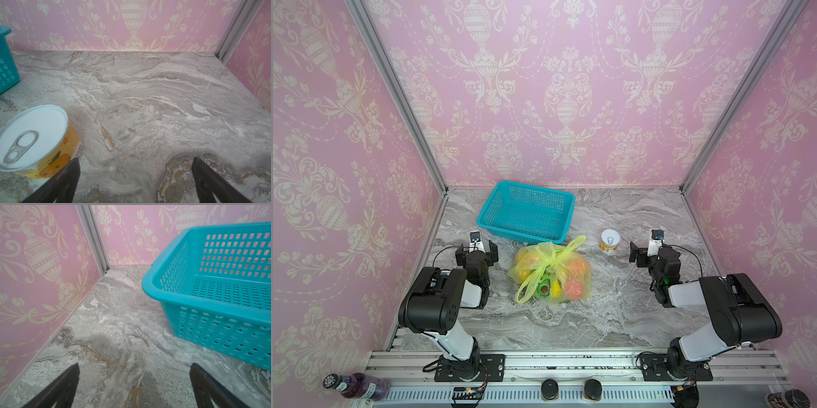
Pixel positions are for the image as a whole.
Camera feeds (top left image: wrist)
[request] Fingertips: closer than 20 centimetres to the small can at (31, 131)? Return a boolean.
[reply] true
